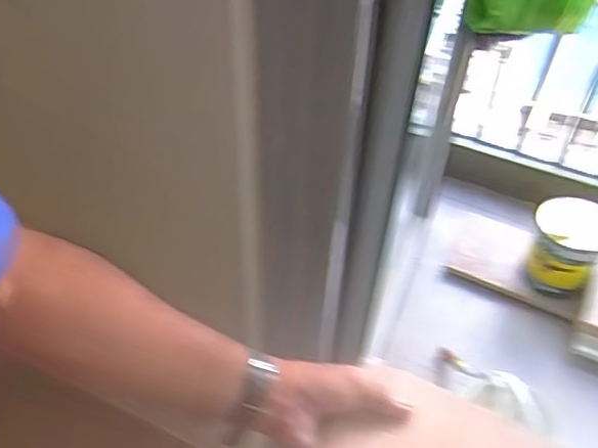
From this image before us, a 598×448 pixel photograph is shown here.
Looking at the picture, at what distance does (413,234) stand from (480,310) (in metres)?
0.257

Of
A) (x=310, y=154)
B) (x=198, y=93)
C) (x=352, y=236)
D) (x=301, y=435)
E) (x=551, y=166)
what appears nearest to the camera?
(x=301, y=435)

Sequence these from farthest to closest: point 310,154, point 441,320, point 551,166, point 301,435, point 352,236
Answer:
point 551,166 → point 441,320 → point 352,236 → point 310,154 → point 301,435

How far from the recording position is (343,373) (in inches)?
18.78

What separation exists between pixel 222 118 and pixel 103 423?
0.849 m

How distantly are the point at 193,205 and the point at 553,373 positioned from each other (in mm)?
1168

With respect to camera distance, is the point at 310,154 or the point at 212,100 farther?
the point at 310,154

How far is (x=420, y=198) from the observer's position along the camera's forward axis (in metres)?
1.652

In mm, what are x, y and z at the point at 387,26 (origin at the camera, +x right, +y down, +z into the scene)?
(96, -215, 658)

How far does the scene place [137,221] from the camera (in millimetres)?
683

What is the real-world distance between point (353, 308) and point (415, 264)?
0.397 metres

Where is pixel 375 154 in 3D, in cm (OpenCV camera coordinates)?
(11.7, -10.6, 93.0)

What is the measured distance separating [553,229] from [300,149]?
93.0 centimetres

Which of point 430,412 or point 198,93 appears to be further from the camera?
point 198,93

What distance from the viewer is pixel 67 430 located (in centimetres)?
115.6

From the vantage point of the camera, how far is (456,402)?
0.503 meters

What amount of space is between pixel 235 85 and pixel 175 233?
225 mm

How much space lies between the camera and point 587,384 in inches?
57.70

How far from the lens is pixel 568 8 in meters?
1.087

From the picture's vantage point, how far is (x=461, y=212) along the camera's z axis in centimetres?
169.1

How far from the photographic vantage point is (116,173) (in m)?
0.644

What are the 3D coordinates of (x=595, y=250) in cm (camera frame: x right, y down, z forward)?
(68.6, 6.0, 142.5)

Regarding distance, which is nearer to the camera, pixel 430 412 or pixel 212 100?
pixel 430 412
